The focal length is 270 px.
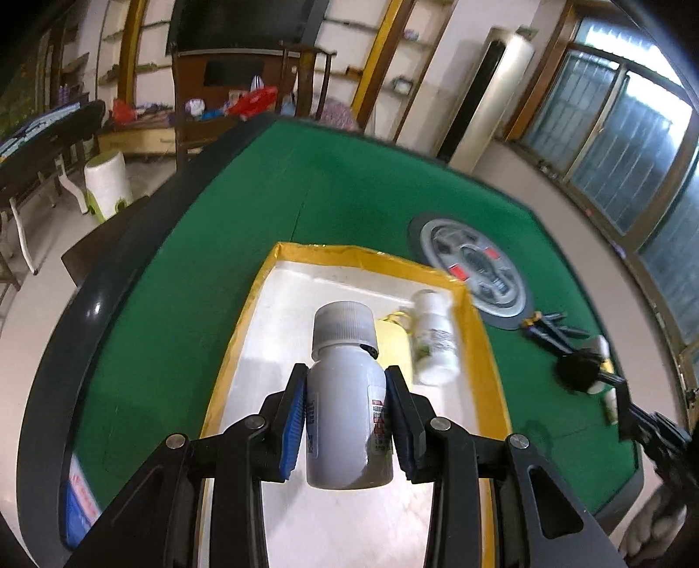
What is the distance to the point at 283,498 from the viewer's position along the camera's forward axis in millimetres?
128

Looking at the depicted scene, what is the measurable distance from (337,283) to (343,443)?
0.520ft

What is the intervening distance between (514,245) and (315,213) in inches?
16.01

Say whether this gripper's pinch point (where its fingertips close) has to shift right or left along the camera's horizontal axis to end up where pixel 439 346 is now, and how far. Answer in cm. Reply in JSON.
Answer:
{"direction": "right", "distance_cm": 7.4}

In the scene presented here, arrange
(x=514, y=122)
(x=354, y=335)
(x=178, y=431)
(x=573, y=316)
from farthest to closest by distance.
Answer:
(x=514, y=122)
(x=573, y=316)
(x=178, y=431)
(x=354, y=335)

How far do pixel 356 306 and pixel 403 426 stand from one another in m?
0.059

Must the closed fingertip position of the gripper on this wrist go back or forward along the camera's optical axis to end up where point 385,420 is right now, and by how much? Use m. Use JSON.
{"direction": "back", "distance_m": 0.039}

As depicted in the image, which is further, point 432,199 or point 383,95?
point 383,95

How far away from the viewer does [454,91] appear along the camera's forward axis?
157.2 centimetres

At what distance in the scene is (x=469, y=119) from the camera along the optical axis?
4.686 feet

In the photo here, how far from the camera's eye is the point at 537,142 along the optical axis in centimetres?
138.5

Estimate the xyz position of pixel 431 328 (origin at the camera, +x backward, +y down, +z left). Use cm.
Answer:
(-20.9, 2.2, -7.1)

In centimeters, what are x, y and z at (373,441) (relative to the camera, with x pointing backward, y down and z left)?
(-8.6, 5.0, -1.0)

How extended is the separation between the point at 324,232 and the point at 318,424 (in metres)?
0.244

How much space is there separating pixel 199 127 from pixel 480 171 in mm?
2058

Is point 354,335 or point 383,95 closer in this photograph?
point 354,335

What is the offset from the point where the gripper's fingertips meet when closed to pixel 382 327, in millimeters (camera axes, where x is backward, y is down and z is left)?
(-80, -14, -30)

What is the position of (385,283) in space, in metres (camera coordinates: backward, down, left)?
(-0.240, -0.016, -0.037)

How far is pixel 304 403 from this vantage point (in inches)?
3.92

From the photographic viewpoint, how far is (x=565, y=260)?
1.774 feet

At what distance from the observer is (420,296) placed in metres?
0.240

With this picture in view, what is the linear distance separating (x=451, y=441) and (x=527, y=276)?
44.9 centimetres

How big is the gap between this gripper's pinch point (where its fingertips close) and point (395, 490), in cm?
10.1

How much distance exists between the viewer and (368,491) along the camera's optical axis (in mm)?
144

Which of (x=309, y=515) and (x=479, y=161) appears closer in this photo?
(x=309, y=515)

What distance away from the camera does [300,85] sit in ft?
3.526

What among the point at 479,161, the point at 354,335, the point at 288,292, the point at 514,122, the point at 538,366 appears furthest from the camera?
the point at 479,161
